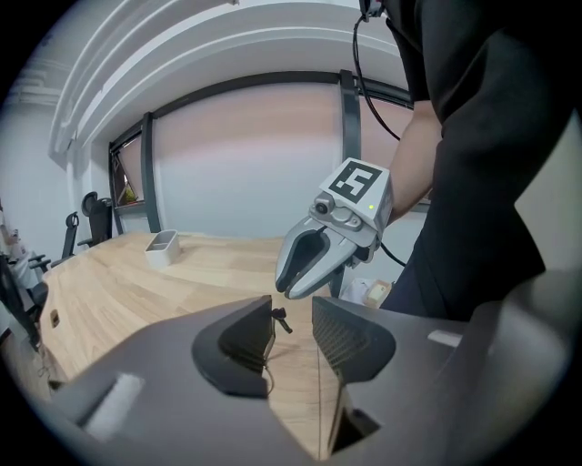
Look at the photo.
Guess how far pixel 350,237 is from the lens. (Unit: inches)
It's roughly 6.2 inches from the lens.
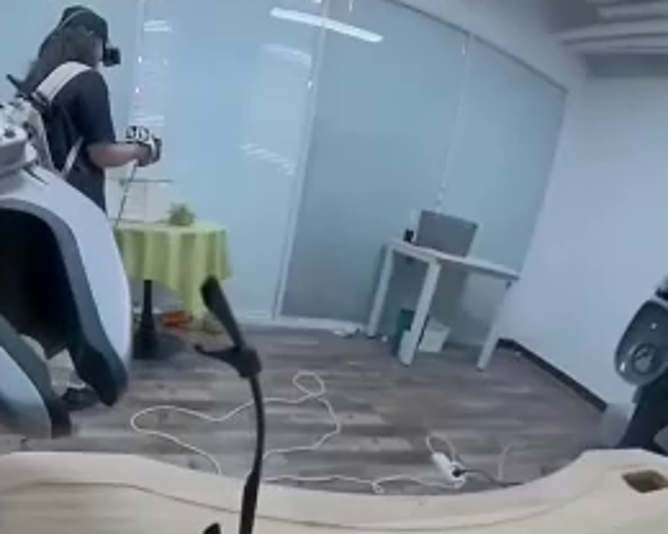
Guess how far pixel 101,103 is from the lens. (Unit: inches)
It's roughly 43.8 inches from the lens.
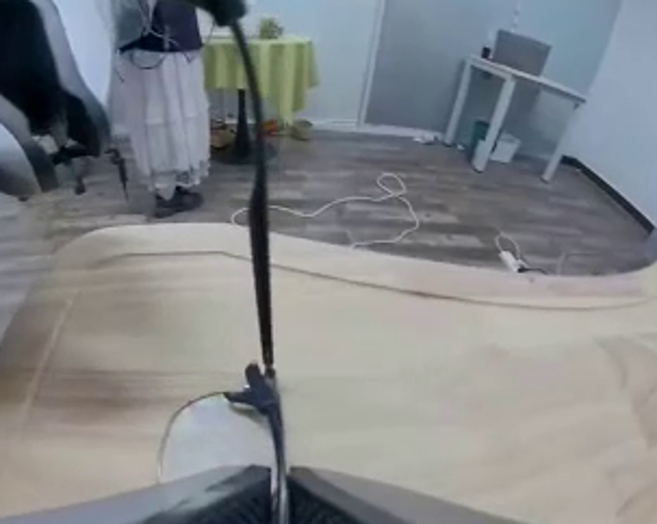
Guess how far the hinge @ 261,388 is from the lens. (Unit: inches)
It's roughly 5.2 inches from the lens.
